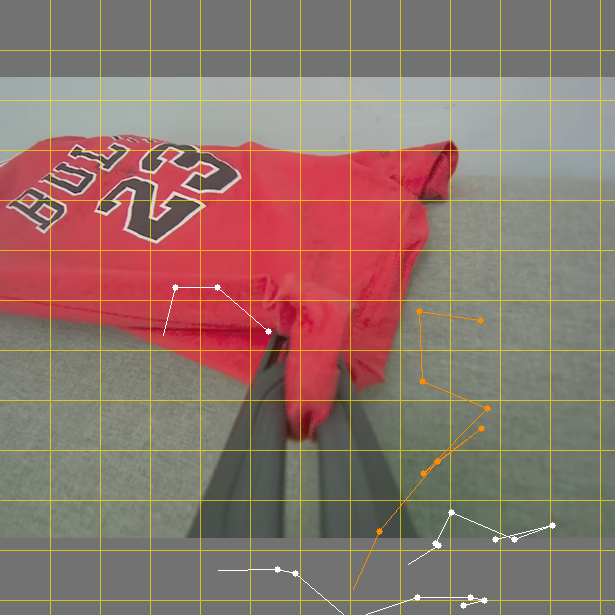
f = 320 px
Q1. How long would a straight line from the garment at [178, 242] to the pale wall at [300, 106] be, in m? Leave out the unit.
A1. 0.253

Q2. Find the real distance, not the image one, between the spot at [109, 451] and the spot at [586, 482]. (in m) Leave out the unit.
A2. 0.174

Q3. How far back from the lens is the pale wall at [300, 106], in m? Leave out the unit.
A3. 0.342

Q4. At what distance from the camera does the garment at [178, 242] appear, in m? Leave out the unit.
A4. 0.180

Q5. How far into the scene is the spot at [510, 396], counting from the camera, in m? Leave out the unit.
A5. 0.123

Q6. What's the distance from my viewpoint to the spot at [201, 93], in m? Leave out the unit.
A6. 0.353

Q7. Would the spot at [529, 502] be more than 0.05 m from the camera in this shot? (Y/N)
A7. Y.

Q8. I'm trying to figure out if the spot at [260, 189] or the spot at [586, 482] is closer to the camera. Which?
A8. spot at [586, 482]

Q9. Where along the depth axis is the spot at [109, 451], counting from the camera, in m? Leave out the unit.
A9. 0.125

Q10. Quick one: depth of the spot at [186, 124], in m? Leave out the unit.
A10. 0.387

